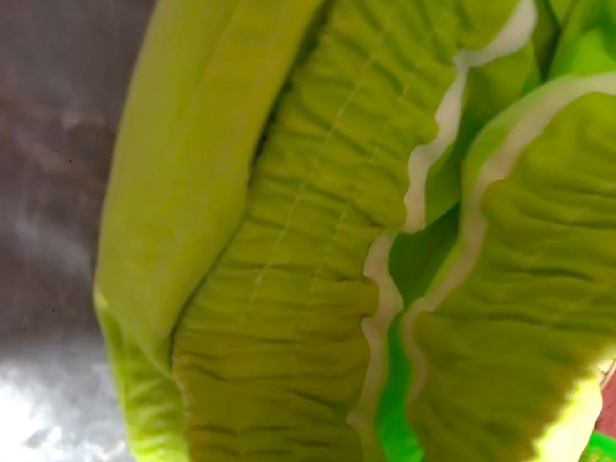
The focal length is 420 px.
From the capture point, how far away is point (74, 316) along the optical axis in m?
0.091

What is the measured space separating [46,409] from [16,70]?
6.4 centimetres

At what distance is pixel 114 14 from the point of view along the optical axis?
0.076 m

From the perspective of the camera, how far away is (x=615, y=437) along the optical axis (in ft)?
1.932

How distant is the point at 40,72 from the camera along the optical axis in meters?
0.073

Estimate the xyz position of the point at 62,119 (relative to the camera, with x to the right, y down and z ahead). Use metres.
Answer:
(-0.041, -0.017, 0.077)

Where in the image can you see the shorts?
(399, 207)

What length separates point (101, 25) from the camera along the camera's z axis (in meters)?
0.076

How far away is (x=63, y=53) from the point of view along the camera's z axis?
0.243 ft

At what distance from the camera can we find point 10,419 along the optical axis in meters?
0.090

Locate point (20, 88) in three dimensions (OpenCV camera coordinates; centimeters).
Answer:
(-4.5, -2.1, 7.3)

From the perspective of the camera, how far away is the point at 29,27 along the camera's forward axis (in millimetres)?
71

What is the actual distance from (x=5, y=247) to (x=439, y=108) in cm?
8.3
